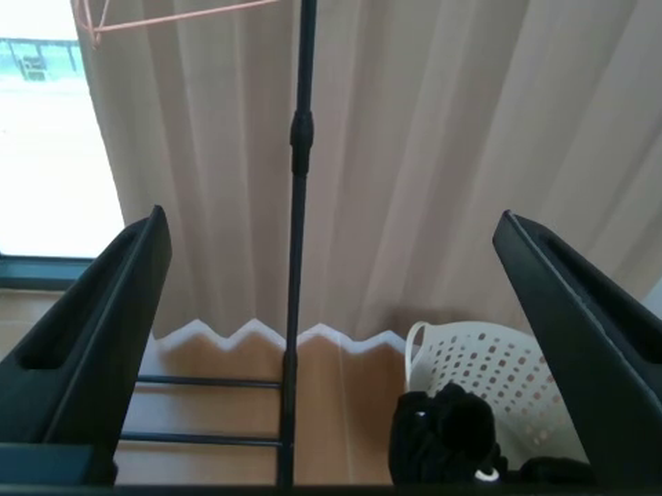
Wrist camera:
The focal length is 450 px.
Along the camera's viewing axis, the point at (505, 143) is 36.3 inches out.
The z-distance from the camera to the point at (610, 193) is 40.8 inches.
The estimated depth of the point at (331, 81) from the camera is 33.5 inches.
